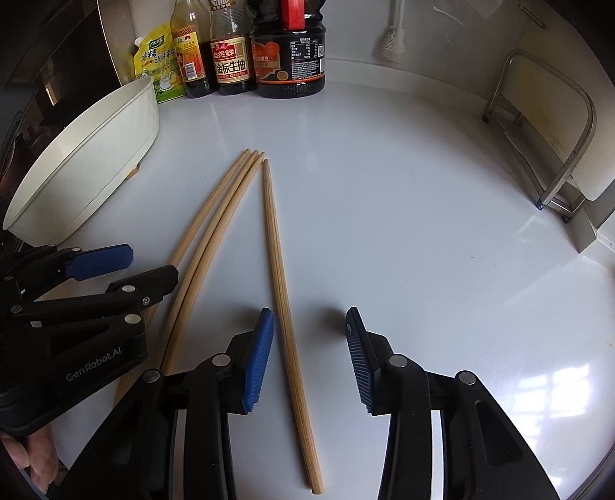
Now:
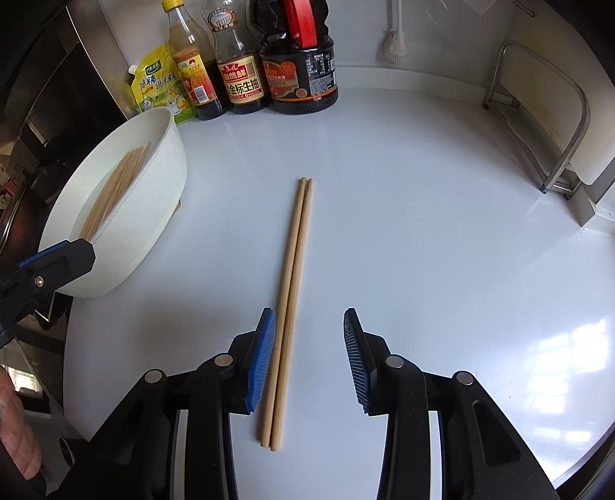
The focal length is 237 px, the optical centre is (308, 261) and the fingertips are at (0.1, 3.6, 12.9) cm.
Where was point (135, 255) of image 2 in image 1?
[82, 210]
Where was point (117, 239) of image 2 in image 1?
[66, 188]
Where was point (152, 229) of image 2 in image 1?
[102, 186]
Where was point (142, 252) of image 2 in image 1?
[89, 208]
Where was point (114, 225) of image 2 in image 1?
[65, 173]
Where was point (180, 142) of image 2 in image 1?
[153, 109]
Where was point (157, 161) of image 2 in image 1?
[119, 118]
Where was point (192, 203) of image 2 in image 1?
[151, 170]
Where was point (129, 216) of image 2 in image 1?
[80, 167]
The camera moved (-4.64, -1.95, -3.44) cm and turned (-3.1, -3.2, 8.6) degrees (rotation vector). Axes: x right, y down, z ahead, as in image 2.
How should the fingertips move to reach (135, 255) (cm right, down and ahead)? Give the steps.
In image 1: (82, 210)
Lens distortion: too large to triangulate
Estimated depth ≈ 19.3 cm
Right of the camera ≈ -17.5 cm
Down from the camera ≈ -0.6 cm
Offset = (right, down, depth) - fingertips = (-17.5, -0.6, 19.3) - (0.1, 3.6, 12.9) = (-17.6, -4.2, 6.4) cm
Between the fingers? no
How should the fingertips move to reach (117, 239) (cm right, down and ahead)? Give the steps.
In image 1: (66, 188)
Lens distortion: too large to triangulate
Estimated depth ≈ 16.0 cm
Right of the camera ≈ -17.1 cm
Down from the camera ≈ -2.0 cm
Offset = (right, down, depth) - fingertips = (-17.1, -2.0, 16.0) - (0.1, 3.6, 12.9) = (-17.2, -5.6, 3.1) cm
Between the fingers? no
